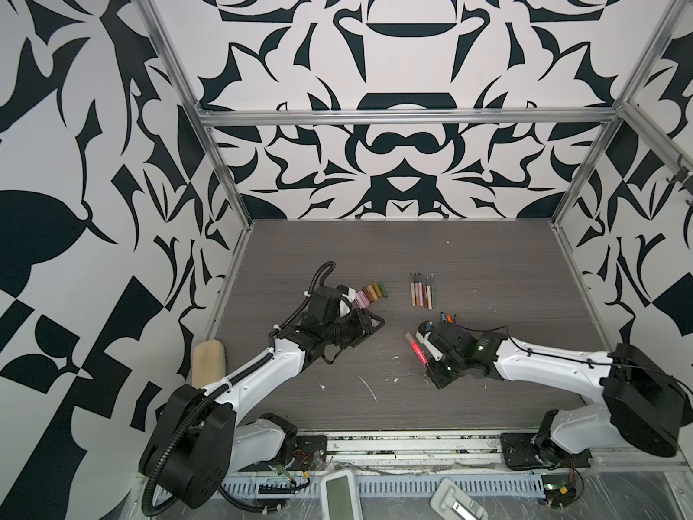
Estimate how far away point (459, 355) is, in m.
0.654
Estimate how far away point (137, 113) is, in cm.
74.2
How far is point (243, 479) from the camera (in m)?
0.722
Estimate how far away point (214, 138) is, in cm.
100.7
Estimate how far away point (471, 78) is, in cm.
88.5
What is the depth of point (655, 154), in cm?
79.2
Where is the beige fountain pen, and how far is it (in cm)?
(412, 288), 103.6 cm
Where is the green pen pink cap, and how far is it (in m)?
(433, 292), 1.024 m
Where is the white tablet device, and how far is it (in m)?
(338, 495), 0.667 m
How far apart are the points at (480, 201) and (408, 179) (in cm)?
29.2
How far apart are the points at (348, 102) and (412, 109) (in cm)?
18.3
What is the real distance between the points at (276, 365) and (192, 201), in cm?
65.4
